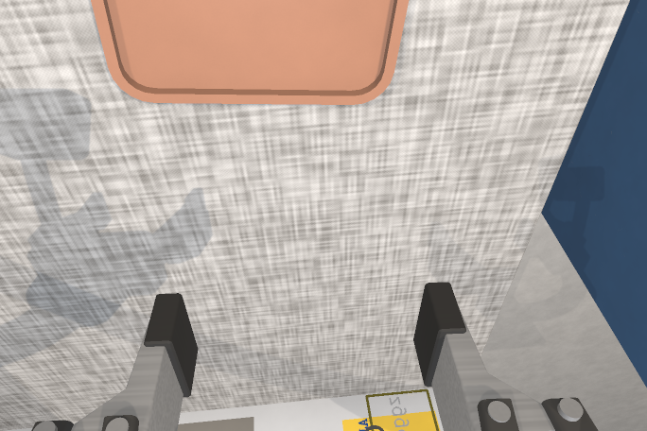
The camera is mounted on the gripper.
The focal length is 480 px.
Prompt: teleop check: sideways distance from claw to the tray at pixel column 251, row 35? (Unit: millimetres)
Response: 27 mm to the left

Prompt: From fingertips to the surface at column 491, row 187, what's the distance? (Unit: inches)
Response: 13.4 in

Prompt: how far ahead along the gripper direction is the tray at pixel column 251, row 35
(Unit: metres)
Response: 0.229 m

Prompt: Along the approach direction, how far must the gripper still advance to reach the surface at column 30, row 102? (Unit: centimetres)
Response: 22.9 cm

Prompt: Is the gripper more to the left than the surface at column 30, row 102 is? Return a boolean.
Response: false

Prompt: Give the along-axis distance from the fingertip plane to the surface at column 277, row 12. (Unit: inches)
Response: 9.0 in

